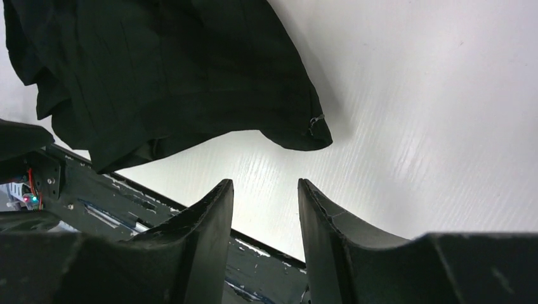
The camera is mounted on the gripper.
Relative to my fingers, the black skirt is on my left.
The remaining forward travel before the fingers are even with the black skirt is 13.2 centimeters.
